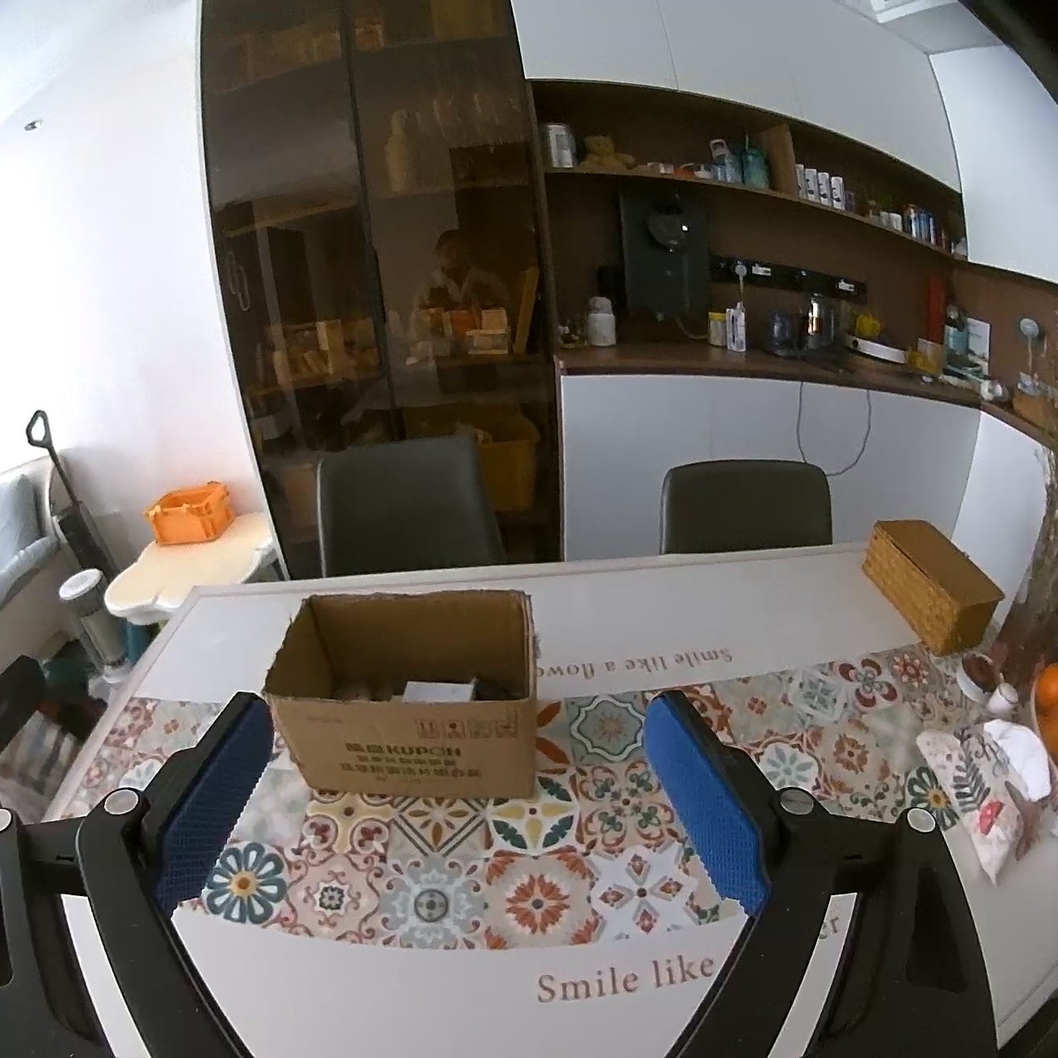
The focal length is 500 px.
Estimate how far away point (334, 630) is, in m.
0.54
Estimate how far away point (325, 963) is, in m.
0.31
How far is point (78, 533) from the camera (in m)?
1.60
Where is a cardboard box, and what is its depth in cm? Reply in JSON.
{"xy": [443, 637], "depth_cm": 53.4}
